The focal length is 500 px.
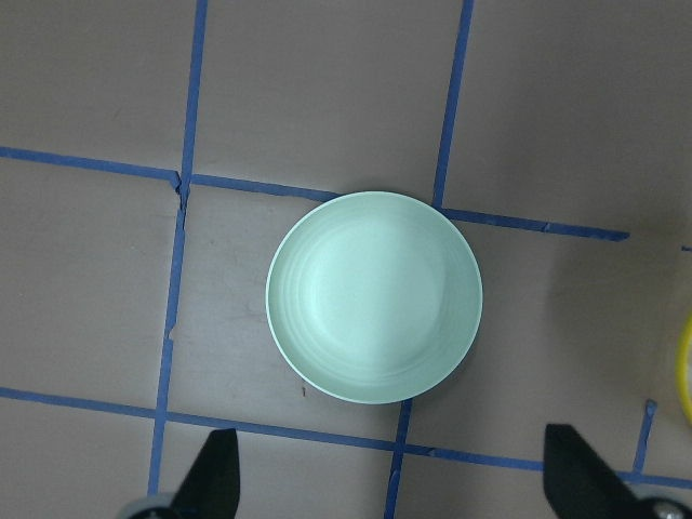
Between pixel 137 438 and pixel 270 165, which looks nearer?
pixel 270 165

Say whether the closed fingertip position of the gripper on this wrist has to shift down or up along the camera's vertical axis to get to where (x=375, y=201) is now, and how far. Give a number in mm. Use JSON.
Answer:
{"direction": "up", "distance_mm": 113}

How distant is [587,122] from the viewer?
1.557 feet

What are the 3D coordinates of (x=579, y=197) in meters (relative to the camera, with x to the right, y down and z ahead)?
(0.221, -0.062, 0.482)

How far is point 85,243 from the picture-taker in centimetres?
49.3

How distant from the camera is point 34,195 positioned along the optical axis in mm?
489

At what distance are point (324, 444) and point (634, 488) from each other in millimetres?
321

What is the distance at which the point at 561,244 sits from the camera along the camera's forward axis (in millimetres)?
487

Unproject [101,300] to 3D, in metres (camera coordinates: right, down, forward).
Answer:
(-0.246, 0.038, 0.499)

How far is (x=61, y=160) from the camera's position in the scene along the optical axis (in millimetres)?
485

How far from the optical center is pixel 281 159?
48.1cm

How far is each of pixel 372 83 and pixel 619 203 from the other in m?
0.263

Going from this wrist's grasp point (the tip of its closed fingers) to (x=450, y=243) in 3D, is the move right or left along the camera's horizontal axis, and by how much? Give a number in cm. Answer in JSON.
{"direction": "right", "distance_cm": 8.3}

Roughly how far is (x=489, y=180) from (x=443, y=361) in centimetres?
18.0

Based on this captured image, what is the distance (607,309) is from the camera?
494 mm

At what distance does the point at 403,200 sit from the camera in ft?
1.512

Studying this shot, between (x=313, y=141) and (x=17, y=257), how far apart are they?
315 millimetres

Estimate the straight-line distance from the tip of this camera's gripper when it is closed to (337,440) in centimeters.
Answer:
37.4

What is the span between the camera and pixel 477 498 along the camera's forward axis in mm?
517

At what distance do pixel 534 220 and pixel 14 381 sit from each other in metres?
0.545

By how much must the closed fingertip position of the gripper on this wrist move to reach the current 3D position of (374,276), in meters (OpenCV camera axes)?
(0.013, -0.043, 0.328)

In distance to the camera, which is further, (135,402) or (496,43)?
(135,402)

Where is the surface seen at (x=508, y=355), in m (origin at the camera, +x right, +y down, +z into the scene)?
(0.159, 0.093, 0.500)

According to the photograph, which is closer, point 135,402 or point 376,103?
point 376,103

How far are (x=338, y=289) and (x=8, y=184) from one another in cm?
33.9
